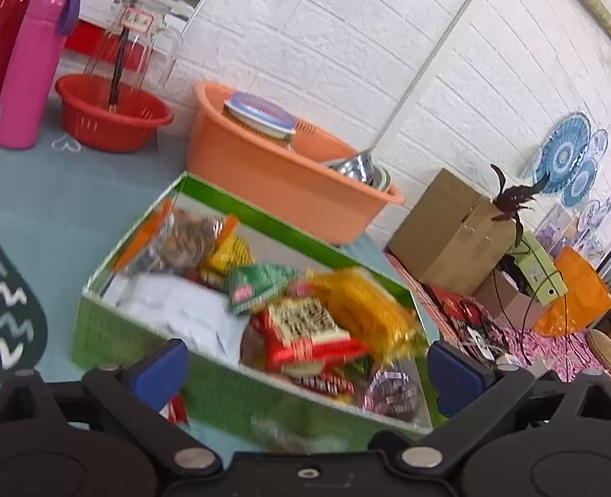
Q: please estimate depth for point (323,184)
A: 46.6 centimetres
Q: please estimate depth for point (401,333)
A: 27.9 centimetres
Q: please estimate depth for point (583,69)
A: 81.4 centimetres
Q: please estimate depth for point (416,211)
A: 90.3 centimetres
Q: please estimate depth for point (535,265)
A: 92.0 centimetres
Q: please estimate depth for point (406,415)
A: 27.7 centimetres
